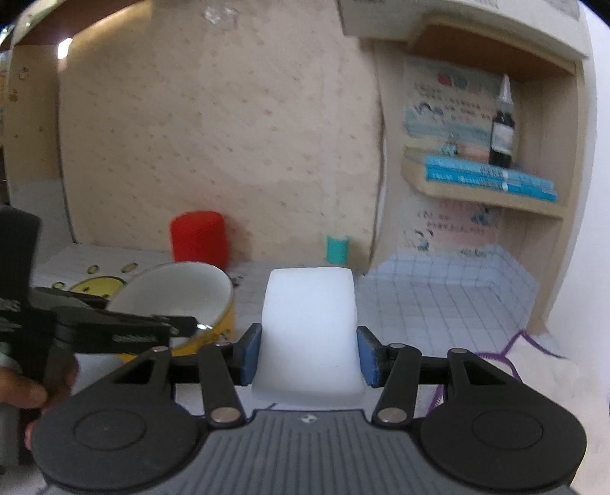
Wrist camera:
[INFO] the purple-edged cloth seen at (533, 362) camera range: 212 millimetres
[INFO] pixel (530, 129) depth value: 231 millimetres
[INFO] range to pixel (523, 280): 268 millimetres
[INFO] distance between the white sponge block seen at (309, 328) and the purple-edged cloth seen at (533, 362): 255 millimetres
